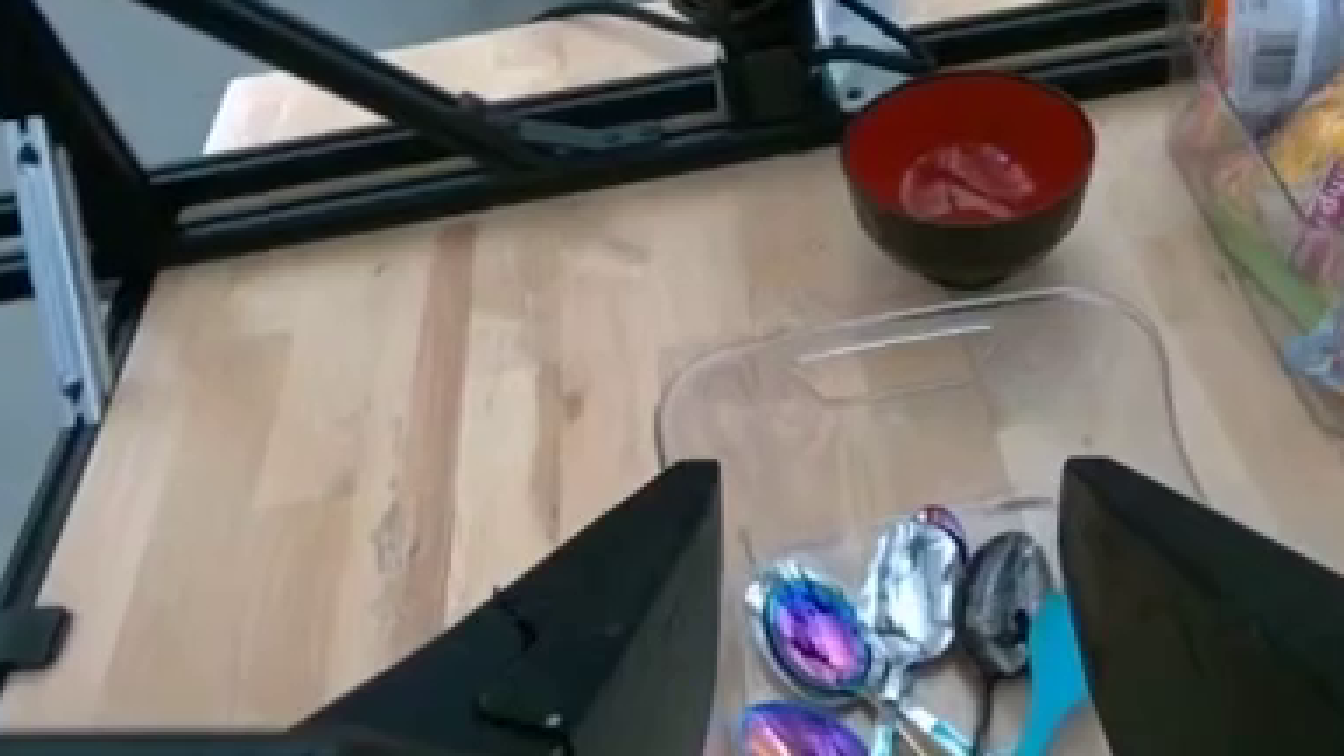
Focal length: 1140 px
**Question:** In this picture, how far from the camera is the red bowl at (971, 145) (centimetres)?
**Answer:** 55.1 cm

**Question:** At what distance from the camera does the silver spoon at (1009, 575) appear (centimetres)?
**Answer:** 41.1 cm

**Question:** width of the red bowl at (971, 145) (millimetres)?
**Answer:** 108 mm

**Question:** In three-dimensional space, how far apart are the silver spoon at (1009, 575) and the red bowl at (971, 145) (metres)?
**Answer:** 0.225 m

